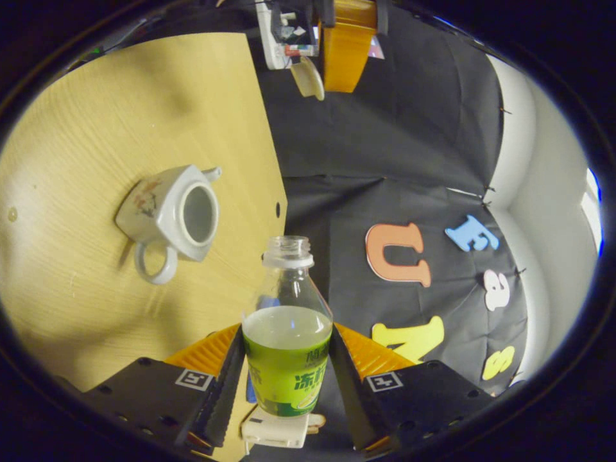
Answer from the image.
Operator: Point <353, 125> from the bottle at <287, 333>, distance?
Robot: 124.0 cm
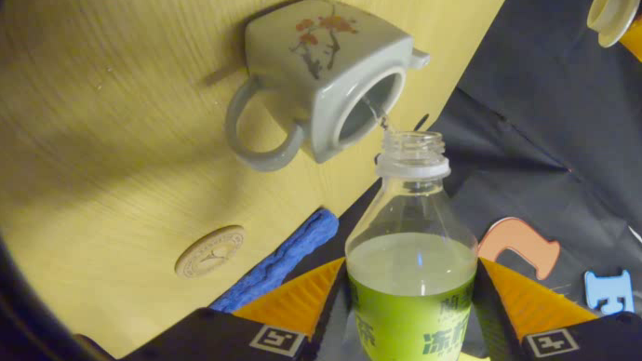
Operator: Point <521, 196> from point <390, 220>, distance?
Robot: 80.3 cm
